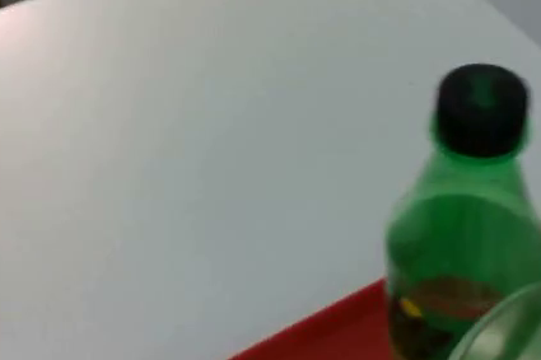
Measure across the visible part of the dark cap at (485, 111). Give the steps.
Actual size ≈ 2.7 cm
Opposite edges: (437, 104), (525, 117)
Size in pixels = √((525 − 437)² + (117 − 104)²) = 89 px
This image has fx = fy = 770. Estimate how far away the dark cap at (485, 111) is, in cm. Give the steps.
Depth = focal length × actual size ÷ size in pixels = 770 × 2.7 ÷ 89 = 23.4 cm
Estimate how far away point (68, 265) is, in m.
0.51
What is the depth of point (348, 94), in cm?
59.9
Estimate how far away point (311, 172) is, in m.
0.55
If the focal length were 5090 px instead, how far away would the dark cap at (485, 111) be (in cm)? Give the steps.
Depth = focal length × actual size ÷ size in pixels = 5090 × 2.7 ÷ 89 = 154.4 cm
